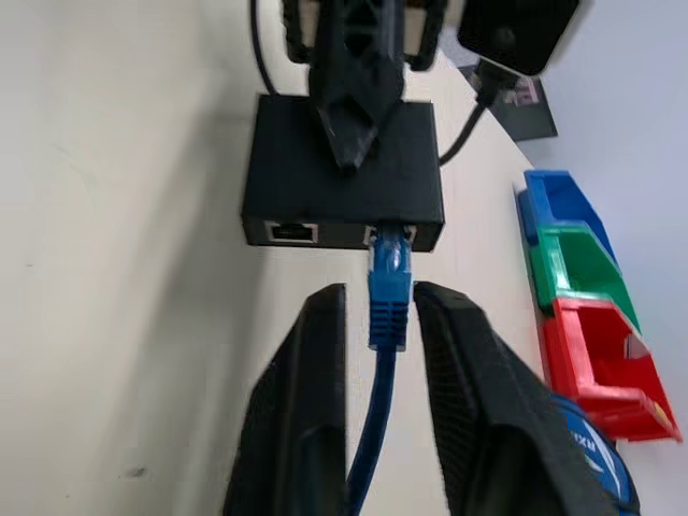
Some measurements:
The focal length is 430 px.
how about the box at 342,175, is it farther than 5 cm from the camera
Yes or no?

yes

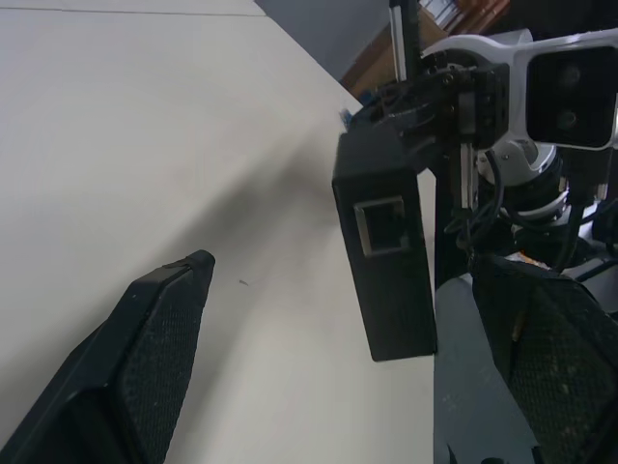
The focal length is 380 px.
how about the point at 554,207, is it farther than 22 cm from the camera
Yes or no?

yes

